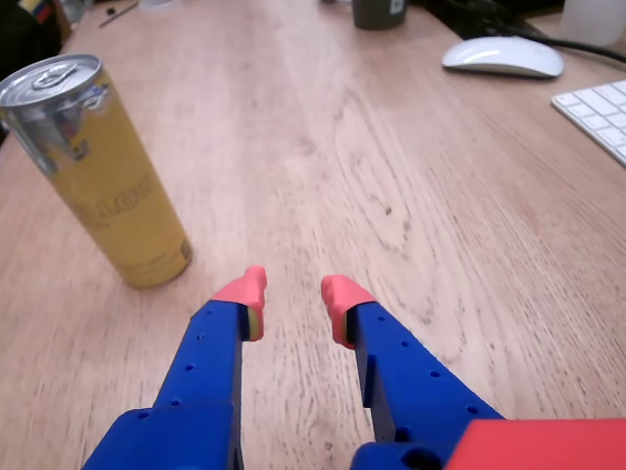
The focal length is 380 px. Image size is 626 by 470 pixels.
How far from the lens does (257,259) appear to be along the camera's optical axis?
0.27 m

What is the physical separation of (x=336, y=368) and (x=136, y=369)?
0.12 meters

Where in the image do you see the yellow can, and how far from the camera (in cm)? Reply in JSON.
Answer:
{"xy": [101, 173], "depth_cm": 19.8}

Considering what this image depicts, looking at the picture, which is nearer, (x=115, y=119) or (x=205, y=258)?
(x=115, y=119)

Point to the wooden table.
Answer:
(427, 194)

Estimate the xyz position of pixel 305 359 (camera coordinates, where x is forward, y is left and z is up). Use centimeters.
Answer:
(21.5, 0.4, -7.1)

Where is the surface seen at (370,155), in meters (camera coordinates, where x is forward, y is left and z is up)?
(0.344, -0.049, 0.068)

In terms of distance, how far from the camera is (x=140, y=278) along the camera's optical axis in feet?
0.82

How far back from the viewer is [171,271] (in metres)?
0.26

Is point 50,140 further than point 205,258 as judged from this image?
No

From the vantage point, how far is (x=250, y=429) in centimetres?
18.9

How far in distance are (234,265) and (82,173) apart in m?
0.11

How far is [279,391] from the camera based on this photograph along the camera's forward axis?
0.20m

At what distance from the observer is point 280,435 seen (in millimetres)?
187

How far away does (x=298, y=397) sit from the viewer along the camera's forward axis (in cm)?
20.0

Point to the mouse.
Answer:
(501,54)

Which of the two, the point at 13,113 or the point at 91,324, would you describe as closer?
the point at 13,113

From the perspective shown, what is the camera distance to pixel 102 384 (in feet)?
0.70

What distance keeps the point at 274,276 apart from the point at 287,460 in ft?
0.38
